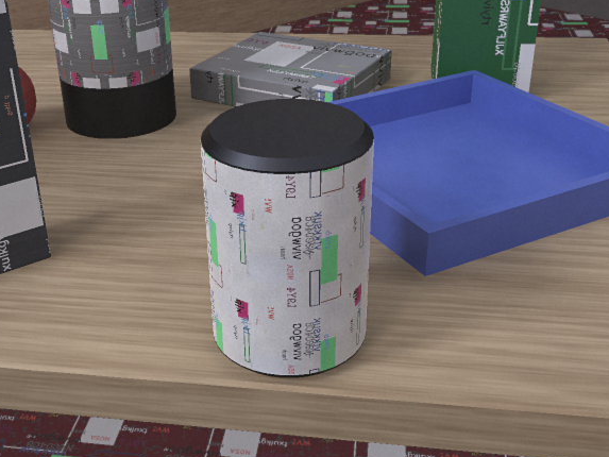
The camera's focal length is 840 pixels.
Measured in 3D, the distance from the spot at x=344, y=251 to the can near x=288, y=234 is 2.9 cm.
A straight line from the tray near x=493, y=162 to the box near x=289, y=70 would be 18.9 cm long.
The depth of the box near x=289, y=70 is 67.3 cm.
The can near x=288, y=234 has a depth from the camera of 34.0 cm.
